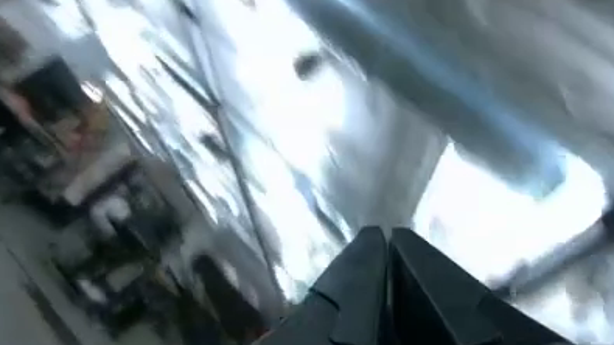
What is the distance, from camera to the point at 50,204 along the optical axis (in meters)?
3.910

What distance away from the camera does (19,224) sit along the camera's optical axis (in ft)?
12.613

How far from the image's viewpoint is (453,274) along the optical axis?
7.9cm

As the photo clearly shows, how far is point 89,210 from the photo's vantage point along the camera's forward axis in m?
4.034

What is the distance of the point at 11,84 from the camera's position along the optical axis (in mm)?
3525

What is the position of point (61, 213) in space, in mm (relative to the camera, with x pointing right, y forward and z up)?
(-1854, 3961, -312)

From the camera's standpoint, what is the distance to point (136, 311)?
430.8 cm

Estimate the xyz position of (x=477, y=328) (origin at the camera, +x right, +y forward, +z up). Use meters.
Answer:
(0.022, 0.063, -0.020)

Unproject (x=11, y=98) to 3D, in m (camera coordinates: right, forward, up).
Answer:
(-2.002, 3.560, 0.504)

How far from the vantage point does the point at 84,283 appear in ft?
13.515

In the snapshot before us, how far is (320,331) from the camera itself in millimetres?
63

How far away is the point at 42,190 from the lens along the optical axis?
12.666 ft
